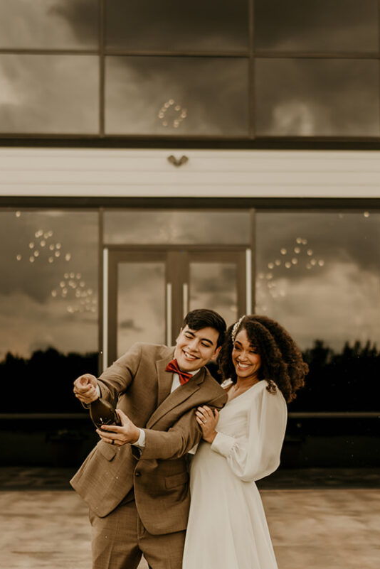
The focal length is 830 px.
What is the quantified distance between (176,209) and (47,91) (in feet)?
6.82

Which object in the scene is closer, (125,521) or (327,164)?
(125,521)

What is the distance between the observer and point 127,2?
10.2 m

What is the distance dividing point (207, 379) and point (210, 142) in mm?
6984

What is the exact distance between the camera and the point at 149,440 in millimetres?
3032

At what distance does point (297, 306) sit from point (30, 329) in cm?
318

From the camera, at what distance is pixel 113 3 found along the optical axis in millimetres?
10232

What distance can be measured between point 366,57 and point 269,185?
200 centimetres

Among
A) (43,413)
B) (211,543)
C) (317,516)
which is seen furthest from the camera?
(43,413)

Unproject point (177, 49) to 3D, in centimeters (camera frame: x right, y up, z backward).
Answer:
(-15, 282, -1015)

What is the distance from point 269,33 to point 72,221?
3.30m

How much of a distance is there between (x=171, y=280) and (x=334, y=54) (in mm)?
3415

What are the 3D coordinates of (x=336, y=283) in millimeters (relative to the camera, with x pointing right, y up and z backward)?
(1758, 14, -9962)

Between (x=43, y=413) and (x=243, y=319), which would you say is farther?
(x=43, y=413)

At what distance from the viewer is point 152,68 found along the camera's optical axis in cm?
1015

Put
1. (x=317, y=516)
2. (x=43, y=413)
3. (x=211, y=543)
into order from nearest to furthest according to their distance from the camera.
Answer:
(x=211, y=543), (x=317, y=516), (x=43, y=413)

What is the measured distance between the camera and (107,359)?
981cm

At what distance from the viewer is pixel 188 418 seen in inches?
127

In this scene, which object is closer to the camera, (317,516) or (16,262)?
(317,516)

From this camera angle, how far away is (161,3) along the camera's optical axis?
33.6 feet

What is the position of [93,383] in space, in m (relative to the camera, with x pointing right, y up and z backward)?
(-0.33, -0.35, -2.89)

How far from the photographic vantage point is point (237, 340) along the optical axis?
340 centimetres

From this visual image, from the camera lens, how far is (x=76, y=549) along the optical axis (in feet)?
22.4
